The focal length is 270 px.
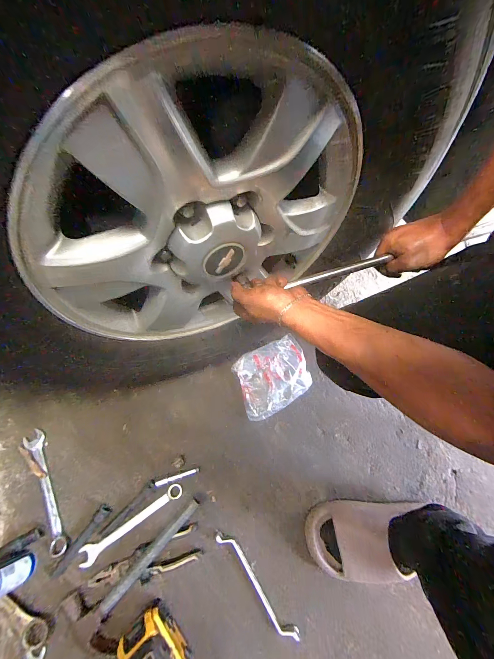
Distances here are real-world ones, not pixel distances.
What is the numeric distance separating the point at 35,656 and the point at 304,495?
535 millimetres

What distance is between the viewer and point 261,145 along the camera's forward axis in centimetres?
27.3

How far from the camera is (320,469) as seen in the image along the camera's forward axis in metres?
0.582

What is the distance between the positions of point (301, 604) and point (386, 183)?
74.8cm

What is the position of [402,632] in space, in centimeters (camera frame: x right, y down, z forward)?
(29.9, 57.9, 51.0)

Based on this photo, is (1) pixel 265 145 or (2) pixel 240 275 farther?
(2) pixel 240 275

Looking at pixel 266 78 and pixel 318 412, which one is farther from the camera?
pixel 318 412

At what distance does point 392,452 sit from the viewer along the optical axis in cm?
58.6

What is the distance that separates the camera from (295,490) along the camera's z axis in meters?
0.563

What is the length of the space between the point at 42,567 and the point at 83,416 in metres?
0.273

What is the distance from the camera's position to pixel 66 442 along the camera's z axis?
0.612 m

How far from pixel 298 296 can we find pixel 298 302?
0.040 ft

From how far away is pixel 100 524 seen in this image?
54.0cm

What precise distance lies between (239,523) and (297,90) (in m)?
0.677

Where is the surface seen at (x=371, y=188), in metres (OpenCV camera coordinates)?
(0.182, -0.206, 0.385)

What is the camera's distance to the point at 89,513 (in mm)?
548

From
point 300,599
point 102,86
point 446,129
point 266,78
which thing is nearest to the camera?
point 102,86

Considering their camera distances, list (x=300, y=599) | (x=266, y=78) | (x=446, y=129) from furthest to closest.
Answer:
(x=300, y=599) → (x=446, y=129) → (x=266, y=78)

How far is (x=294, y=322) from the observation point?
0.336 metres

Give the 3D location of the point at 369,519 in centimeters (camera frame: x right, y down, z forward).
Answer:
(23.9, 36.9, 51.7)

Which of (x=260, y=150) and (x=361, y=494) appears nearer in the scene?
(x=260, y=150)

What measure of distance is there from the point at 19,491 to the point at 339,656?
69.1 centimetres

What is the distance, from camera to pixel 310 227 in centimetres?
41.9
